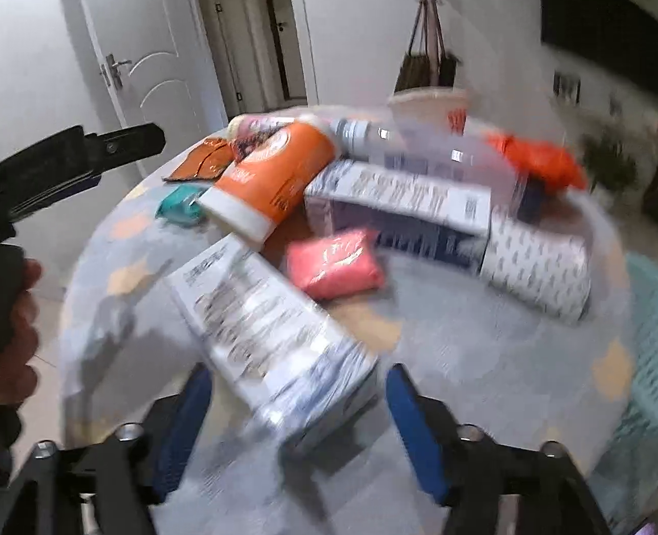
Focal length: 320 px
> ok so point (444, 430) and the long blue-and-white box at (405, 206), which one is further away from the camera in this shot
Comparing point (444, 430) with the long blue-and-white box at (405, 206), the object at greater depth is the long blue-and-white box at (405, 206).
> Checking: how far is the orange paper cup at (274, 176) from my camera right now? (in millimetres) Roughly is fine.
Relative to the camera, the orange paper cup at (274, 176) sits at a depth of 219mm.
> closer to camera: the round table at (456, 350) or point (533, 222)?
From the camera's viewpoint, the closer of the round table at (456, 350) and point (533, 222) is the round table at (456, 350).
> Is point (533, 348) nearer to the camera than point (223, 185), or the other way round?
Of the two, point (223, 185) and point (533, 348), the one nearest the camera is point (533, 348).
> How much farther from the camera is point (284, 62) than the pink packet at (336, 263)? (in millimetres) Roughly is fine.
The depth offset of point (284, 62) relative to the pink packet at (336, 263) is 2715mm.
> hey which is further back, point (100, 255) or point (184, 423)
Between point (184, 423) and point (100, 255), the one that lies farther from the camera is point (100, 255).
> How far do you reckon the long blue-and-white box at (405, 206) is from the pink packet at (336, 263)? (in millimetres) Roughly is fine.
Measured point to point, the long blue-and-white box at (405, 206) and the pink packet at (336, 263) are 61mm apart.
